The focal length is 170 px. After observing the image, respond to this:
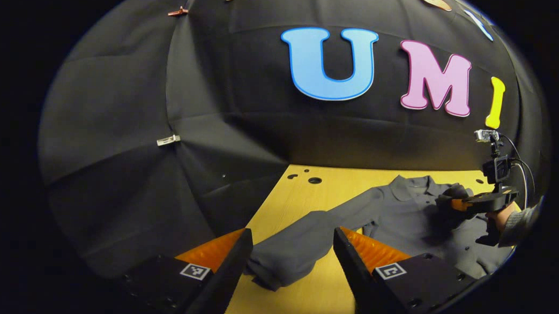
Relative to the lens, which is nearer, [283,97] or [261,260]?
[261,260]

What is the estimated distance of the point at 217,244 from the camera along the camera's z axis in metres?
0.11

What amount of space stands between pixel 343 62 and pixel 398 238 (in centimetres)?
59.5

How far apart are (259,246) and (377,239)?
276mm

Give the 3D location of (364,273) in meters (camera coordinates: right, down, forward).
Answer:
(0.044, 0.072, 0.064)

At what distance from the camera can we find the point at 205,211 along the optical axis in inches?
25.28

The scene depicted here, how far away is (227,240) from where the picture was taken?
116mm

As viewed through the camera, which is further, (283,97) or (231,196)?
(231,196)

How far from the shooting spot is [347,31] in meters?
0.38

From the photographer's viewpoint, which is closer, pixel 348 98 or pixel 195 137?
pixel 348 98

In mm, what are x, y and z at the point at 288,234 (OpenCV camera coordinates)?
(17, 207, 364)

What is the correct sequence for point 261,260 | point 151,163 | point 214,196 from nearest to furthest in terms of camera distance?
point 261,260 < point 151,163 < point 214,196

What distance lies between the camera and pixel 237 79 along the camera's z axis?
0.56 m

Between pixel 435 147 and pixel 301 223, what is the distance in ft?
2.17

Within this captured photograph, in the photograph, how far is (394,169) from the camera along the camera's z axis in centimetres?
63.0

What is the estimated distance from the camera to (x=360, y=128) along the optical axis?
0.57 metres

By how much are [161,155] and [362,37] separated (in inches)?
31.74

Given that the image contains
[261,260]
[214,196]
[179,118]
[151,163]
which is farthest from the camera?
[214,196]

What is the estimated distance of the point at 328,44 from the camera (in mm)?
427

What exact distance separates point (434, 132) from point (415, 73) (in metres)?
0.28

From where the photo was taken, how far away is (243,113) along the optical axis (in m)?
0.63

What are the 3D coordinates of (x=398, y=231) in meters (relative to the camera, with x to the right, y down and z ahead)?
(0.295, 0.217, 0.319)

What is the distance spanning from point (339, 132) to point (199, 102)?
549mm
